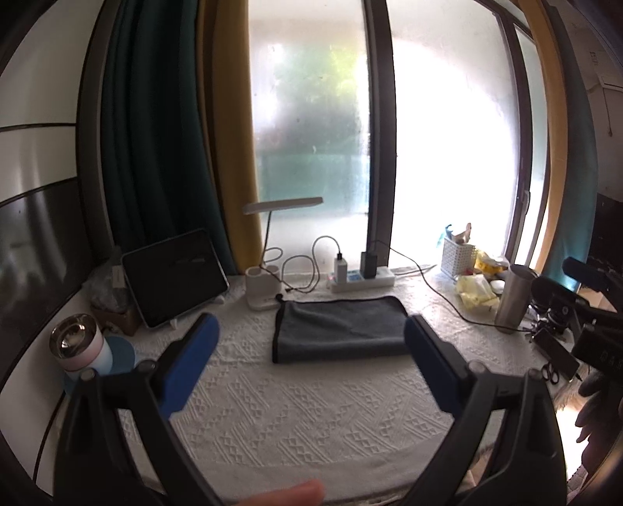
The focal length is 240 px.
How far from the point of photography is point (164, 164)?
20.27 inches

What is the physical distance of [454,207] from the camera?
825 mm

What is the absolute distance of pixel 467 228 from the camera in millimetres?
649

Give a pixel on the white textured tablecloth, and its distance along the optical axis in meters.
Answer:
[296,420], 0.290 meters

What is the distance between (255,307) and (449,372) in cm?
52.5

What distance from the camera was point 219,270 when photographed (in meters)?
0.597

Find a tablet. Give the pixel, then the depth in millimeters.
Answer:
(175,284), 499 millimeters

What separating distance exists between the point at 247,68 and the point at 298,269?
640 millimetres

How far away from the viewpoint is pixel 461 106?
2.143 feet

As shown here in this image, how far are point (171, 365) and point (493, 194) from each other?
1208mm

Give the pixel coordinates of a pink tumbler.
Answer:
[84, 346]

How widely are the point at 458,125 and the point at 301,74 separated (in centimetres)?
61.1

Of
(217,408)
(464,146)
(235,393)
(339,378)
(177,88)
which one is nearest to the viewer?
(217,408)

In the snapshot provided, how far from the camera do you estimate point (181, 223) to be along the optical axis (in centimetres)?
59.9

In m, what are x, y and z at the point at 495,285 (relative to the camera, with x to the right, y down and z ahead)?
(0.540, 0.098, 0.527)

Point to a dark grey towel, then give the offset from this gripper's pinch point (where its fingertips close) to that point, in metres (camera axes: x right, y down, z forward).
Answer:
[339, 329], offset (0.065, 0.128, 0.349)

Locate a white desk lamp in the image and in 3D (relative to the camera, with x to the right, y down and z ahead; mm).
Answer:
[265, 288], at (-109, 93, 591)

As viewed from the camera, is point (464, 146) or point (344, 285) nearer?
point (344, 285)

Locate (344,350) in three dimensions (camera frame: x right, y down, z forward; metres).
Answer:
(0.066, 0.181, 0.407)

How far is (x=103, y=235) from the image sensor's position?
0.453 meters

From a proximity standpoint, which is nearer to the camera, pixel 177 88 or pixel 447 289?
pixel 177 88

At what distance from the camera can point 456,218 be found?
2.787 feet
